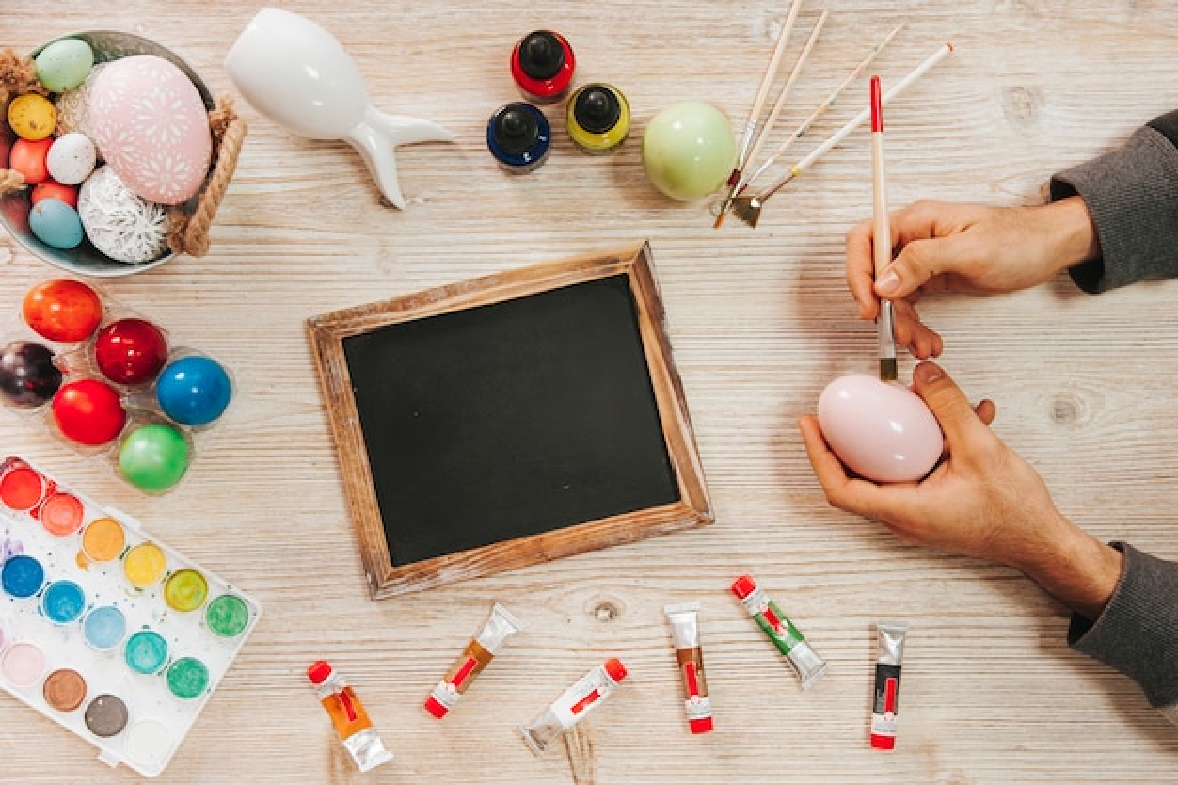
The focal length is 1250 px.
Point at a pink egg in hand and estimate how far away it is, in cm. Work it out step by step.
Position in the image: (879, 428)
Edge pixels: (823, 392), (936, 464)
Span in the image = sqrt((936 - 823)^2 + (464 - 392)^2) = 134 px
True span: about 7.6 cm
Distance = focal length * true span / span in the image = 1250 * 7.6 / 134 = 70.9 cm
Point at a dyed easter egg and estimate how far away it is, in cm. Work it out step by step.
Position in the image: (151, 127)
Edge pixels: (119, 59), (185, 200)
Span in the image = sqrt((185 - 119)^2 + (200 - 59)^2) = 156 px
True span: about 8.4 cm
Distance = focal length * true span / span in the image = 1250 * 8.4 / 156 = 67.3 cm
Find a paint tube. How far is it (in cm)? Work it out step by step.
Position in the image: (691, 663)
Edge pixels: (682, 605), (700, 731)
Span in the image = sqrt((700 - 682)^2 + (731 - 605)^2) = 127 px
True span: about 8.0 cm
Distance = focal length * true span / span in the image = 1250 * 8.0 / 127 = 78.7 cm
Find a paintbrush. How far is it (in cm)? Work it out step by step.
Position in the image: (883, 238)
Edge pixels: (875, 76), (887, 381)
Span in the image = sqrt((887 - 875)^2 + (381 - 76)^2) = 305 px
True span: about 17.8 cm
Distance = focal length * true span / span in the image = 1250 * 17.8 / 305 = 73.0 cm
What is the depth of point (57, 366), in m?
0.77
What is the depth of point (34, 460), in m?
0.79
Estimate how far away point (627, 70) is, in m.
0.78
